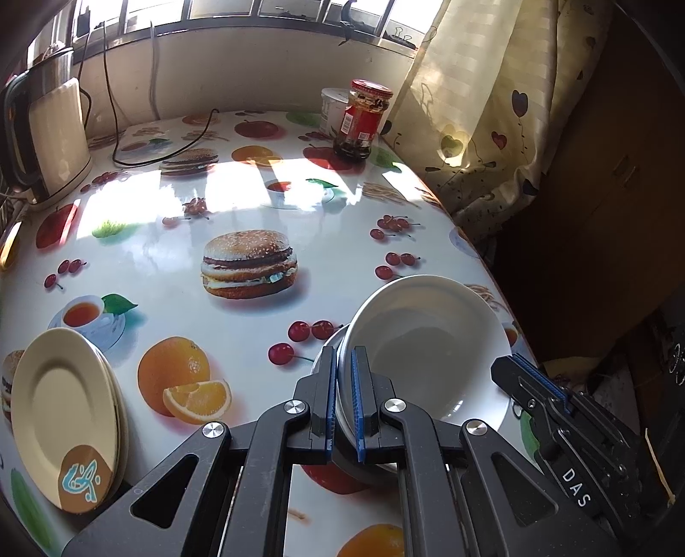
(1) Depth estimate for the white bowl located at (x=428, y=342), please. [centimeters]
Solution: 15.9 centimeters.
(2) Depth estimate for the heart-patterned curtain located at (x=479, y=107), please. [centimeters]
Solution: 37.7 centimeters.
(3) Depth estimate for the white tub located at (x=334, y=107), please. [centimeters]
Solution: 37.6 centimeters.
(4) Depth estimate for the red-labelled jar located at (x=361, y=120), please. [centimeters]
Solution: 33.6 centimeters.
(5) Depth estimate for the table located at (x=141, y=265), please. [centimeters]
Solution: 20.2 centimeters.
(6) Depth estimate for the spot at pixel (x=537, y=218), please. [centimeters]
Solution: 72.3 centimeters.
